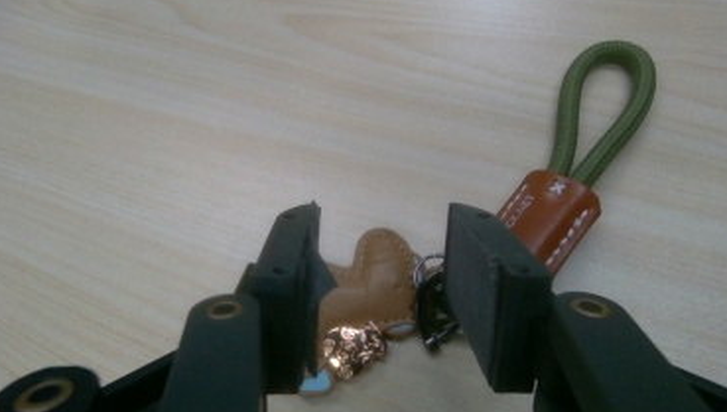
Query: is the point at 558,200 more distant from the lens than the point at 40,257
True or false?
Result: False
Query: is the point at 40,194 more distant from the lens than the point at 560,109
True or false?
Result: True
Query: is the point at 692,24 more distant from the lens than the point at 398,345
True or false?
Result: True
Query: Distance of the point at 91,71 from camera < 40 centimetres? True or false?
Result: True
